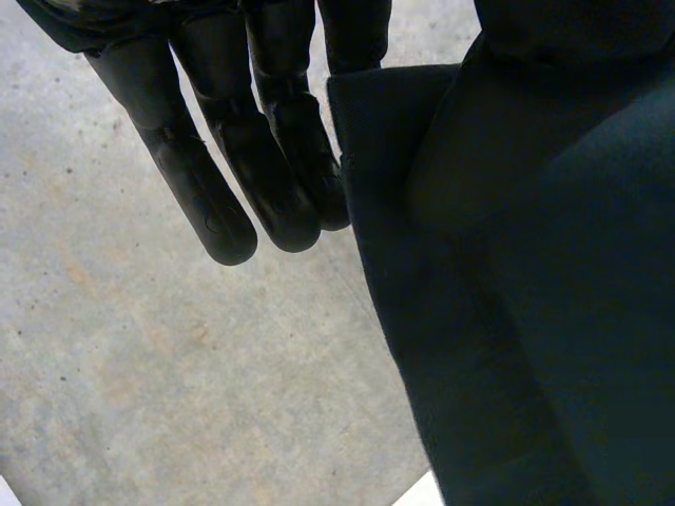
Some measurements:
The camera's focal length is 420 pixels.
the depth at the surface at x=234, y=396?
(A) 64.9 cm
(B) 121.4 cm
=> A
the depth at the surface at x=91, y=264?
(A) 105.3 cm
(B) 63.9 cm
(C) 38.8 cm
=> B
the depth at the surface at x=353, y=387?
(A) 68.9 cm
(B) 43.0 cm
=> A
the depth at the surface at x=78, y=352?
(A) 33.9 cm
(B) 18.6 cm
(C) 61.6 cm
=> C
